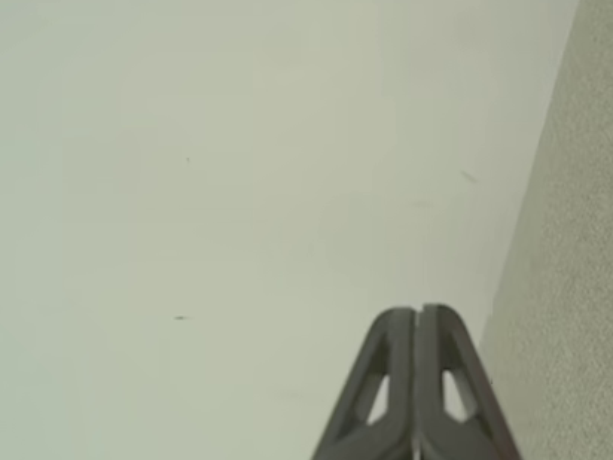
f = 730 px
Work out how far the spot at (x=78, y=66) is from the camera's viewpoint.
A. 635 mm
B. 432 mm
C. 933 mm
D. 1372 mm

A.

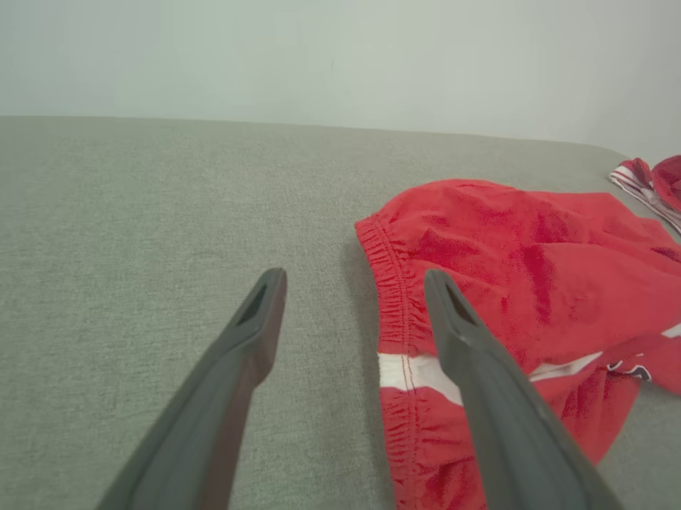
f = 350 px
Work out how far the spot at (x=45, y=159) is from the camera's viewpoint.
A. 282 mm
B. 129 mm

A.

